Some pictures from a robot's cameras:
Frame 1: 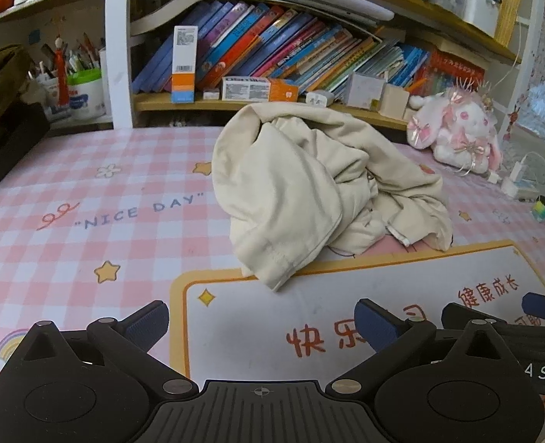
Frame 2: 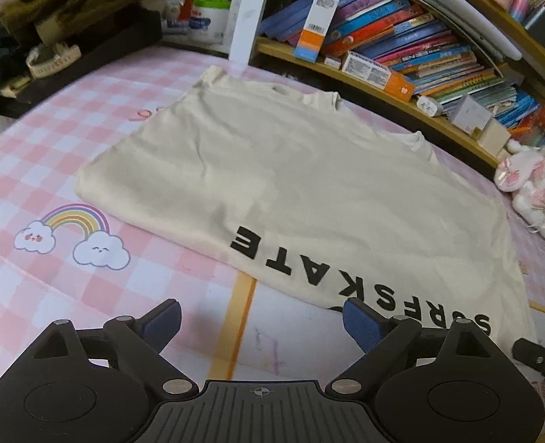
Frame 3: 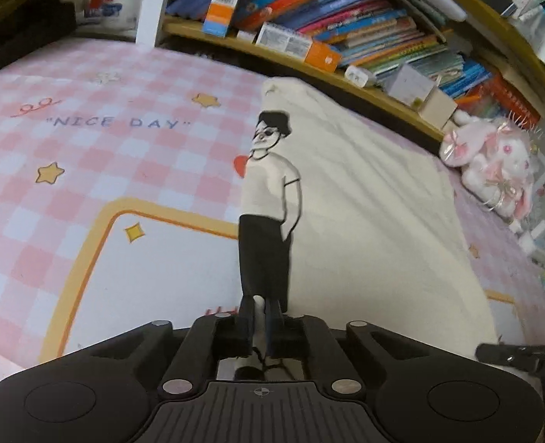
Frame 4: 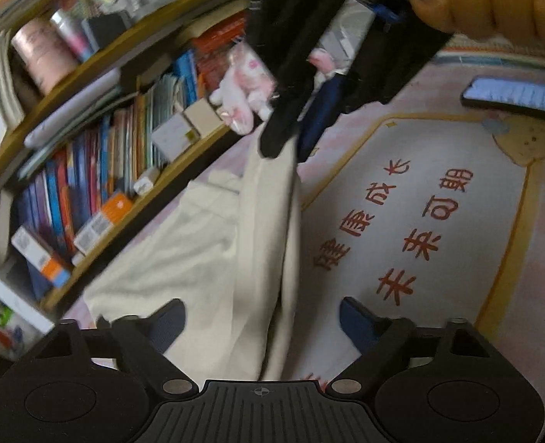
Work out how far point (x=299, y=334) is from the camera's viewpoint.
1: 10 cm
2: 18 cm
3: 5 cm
2
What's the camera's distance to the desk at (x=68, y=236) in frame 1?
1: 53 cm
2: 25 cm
2
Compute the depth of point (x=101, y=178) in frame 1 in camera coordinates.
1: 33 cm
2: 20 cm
1
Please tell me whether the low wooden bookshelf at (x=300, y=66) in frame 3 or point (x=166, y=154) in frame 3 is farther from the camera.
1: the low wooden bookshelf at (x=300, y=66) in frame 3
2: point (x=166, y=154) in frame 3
1
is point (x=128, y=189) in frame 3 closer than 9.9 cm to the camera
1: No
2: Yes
1
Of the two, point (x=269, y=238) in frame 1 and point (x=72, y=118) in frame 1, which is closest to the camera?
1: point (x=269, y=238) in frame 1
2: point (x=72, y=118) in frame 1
1
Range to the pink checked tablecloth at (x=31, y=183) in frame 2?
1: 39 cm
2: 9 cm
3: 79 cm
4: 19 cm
4
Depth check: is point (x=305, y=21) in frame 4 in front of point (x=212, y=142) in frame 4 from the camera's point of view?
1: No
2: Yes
2
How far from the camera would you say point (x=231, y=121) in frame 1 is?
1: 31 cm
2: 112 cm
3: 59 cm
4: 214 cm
1
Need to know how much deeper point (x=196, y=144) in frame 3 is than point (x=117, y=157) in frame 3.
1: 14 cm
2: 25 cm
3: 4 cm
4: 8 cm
3
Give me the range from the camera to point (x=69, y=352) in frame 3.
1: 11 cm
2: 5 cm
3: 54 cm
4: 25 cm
1
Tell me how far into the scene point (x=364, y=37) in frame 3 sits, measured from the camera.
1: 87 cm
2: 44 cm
2
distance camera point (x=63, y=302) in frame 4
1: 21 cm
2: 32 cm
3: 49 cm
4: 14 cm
3
